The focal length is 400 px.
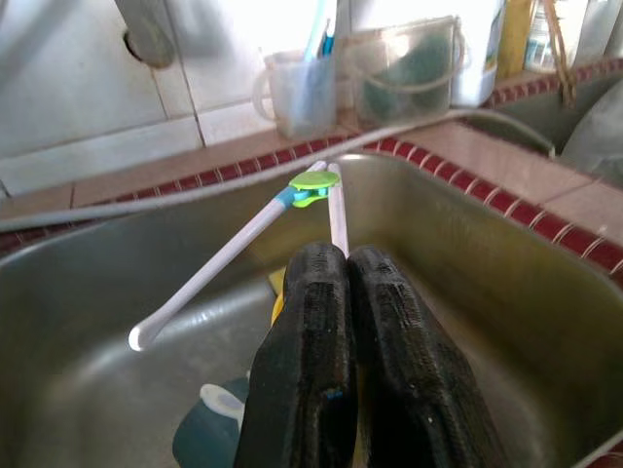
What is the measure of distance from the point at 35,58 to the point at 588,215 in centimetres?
44.9

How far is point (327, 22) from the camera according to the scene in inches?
14.01

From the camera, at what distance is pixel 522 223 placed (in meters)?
0.280

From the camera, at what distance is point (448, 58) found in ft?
1.274

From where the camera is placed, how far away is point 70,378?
352 mm

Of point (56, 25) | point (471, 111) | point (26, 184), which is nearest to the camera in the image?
point (56, 25)

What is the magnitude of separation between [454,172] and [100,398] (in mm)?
377

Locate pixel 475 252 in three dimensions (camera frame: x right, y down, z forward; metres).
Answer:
(0.136, 0.017, 0.326)

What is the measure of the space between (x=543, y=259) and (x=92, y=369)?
39.4 cm

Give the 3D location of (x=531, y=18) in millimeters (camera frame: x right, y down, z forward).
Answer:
(287, -279, 511)

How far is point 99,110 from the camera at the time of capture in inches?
14.62

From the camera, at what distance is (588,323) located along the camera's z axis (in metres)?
0.245

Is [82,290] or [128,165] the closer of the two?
[82,290]

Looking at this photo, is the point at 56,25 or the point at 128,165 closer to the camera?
the point at 56,25

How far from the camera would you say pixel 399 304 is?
7.0 cm

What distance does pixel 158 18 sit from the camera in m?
0.356

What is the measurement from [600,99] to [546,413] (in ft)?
1.479

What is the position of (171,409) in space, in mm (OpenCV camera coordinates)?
(-129, 162, 357)

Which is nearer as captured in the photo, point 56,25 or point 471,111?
point 56,25

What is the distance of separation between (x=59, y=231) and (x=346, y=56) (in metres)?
0.302

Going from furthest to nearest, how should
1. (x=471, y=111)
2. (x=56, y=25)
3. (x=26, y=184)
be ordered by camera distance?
(x=471, y=111)
(x=26, y=184)
(x=56, y=25)

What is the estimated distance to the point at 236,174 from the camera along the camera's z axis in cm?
37.6

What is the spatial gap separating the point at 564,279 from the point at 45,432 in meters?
0.412
